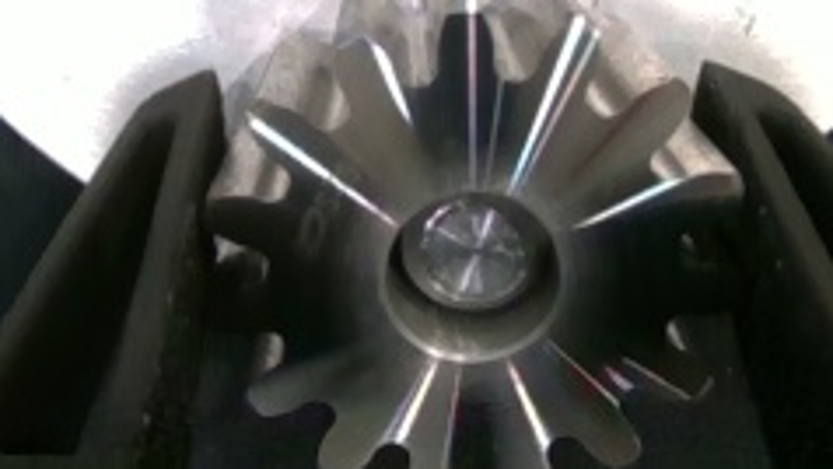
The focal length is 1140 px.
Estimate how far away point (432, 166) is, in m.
0.103
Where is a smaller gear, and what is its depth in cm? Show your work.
Position in the image: (477, 180)
Opposite edges: (236, 287), (734, 174)
Size in the image = √((734 − 236)² + (287 − 174)²) = 511 px
Actual size ≈ 4.7 cm
Depth = focal length × actual size ÷ size in the image = 1140 × 4.7 ÷ 511 = 10.5 cm
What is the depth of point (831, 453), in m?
0.086
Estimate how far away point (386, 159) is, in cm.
10.3
